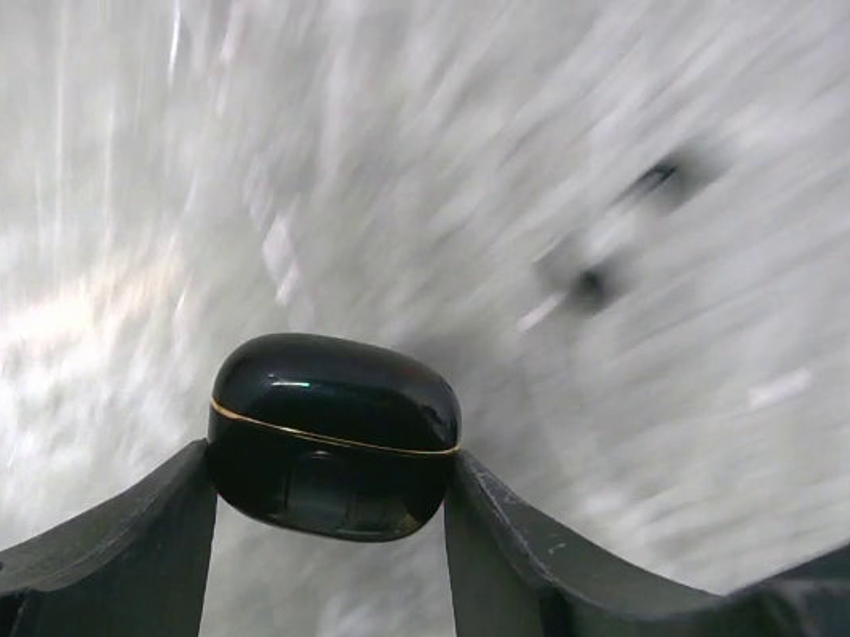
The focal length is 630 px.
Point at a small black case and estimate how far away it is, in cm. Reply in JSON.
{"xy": [333, 438], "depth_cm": 12.4}
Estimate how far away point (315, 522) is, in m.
0.133
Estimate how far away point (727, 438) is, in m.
0.248
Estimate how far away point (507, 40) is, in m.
0.223
